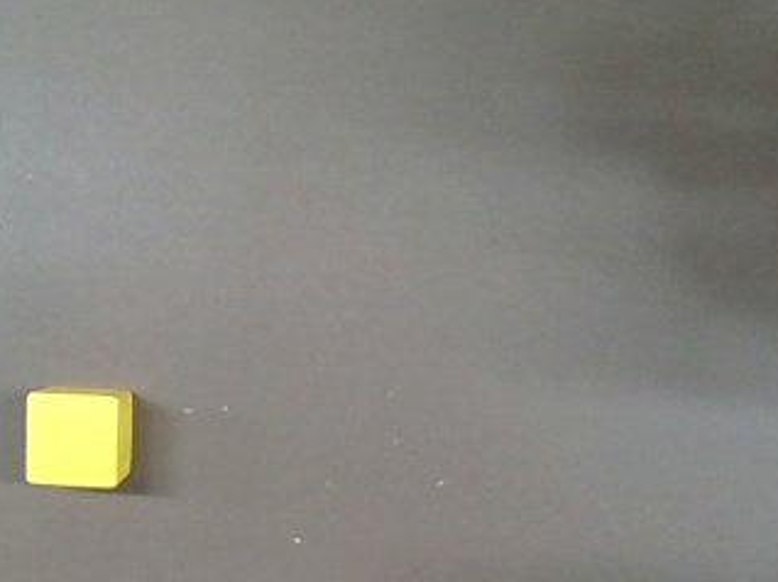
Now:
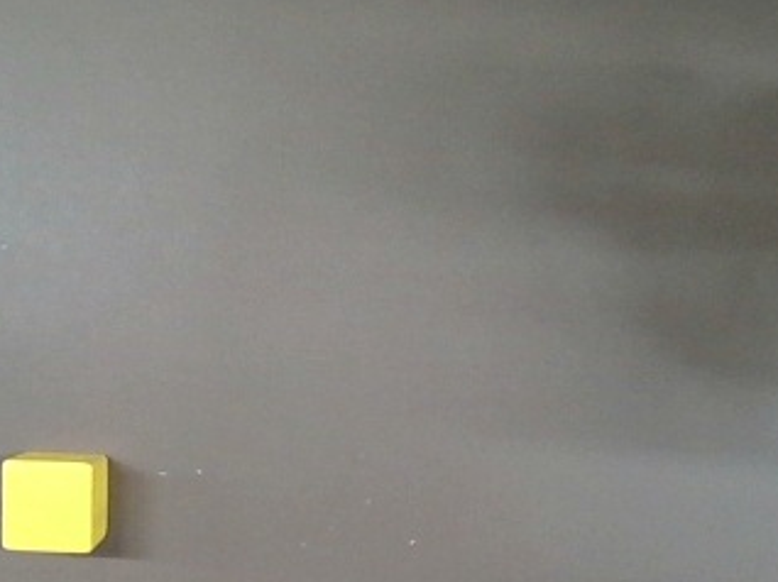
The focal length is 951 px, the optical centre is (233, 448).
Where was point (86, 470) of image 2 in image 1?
[112, 405]
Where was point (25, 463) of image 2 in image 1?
[50, 397]
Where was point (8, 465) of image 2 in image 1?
[32, 399]
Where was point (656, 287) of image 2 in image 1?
[697, 225]
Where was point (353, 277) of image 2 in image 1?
[385, 211]
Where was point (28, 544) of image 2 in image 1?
[52, 478]
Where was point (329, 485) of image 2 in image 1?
[356, 424]
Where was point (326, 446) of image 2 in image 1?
[355, 384]
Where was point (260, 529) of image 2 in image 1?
[286, 468]
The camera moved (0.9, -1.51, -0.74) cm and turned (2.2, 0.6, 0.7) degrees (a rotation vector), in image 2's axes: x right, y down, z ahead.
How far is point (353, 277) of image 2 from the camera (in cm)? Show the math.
In image 1: (385, 211)
Lens distortion: small
With the camera's turn undone = (385, 211) rotated by (-2.2, -0.6, -0.7) degrees = (371, 248)
Disparity in y = 248 - 277 = -29 px
Pixels from centre = 248 - 448 = -200 px
Depth = (focal length * move down - pixels from centre * move ahead) / disparity = (951 * (-1.51) - (-200) * (-0.74)) / (-29) = (-1436.01 - 148) / (-29) = -1584.01 / (-29) = 54.6 cm
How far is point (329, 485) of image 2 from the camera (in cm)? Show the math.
In image 1: (356, 424)
Lens distortion: small
With the camera's turn undone = (356, 424) rotated by (-2.2, -0.6, -0.7) degrees = (346, 459)
Disparity in y = 459 - 485 = -26 px
Pixels from centre = 459 - 448 = 11 px
Depth = (focal length * move down - pixels from centre * move ahead) / disparity = (951 * (-1.51) - 11 * (-0.74)) / (-26) = (-1436.01 - (-8.14)) / (-26) = -1427.87 / (-26) = 54.9 cm
